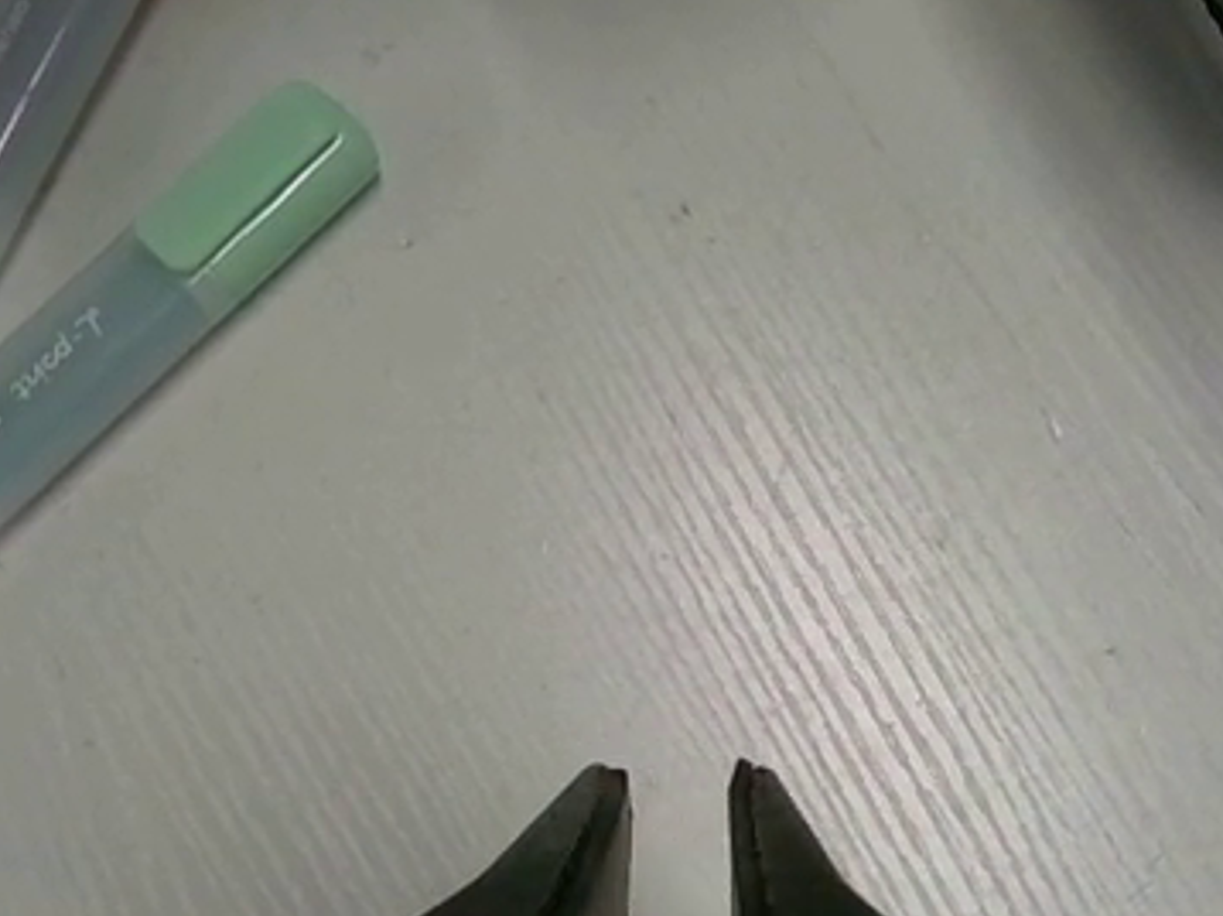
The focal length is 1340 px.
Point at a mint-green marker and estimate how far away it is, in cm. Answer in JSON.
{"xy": [292, 169], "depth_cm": 24.8}
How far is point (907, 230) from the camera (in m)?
0.261
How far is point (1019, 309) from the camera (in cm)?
25.9
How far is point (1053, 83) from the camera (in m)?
0.268
